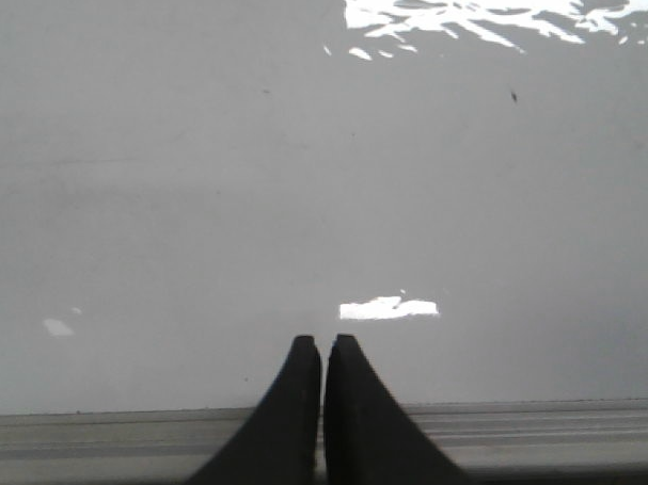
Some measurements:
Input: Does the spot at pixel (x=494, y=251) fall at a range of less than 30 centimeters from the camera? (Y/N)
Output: Y
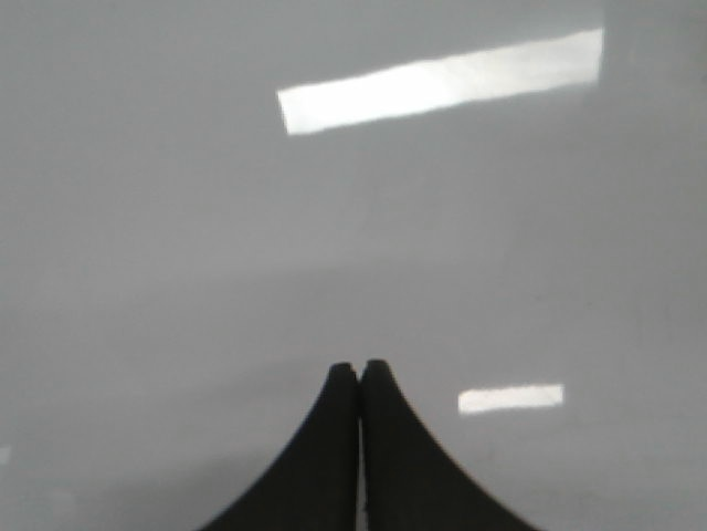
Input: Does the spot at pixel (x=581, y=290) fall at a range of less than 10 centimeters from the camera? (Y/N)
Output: N
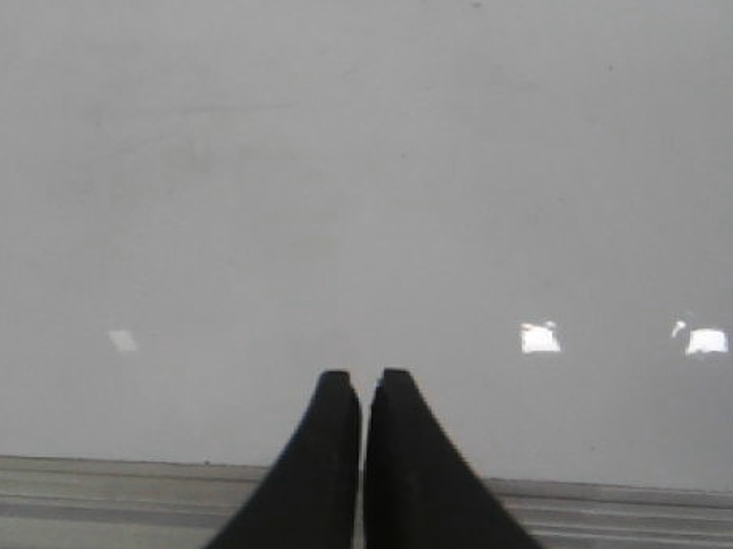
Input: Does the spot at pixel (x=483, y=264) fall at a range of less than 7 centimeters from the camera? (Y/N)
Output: N
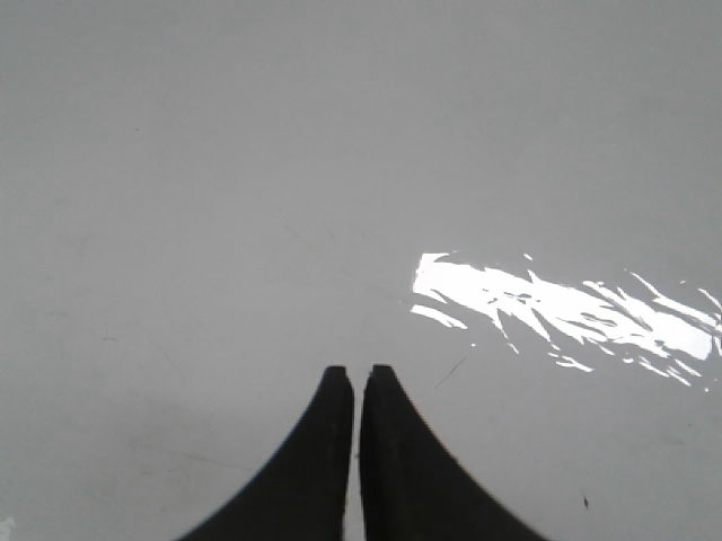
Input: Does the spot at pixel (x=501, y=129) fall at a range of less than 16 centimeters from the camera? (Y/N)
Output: N
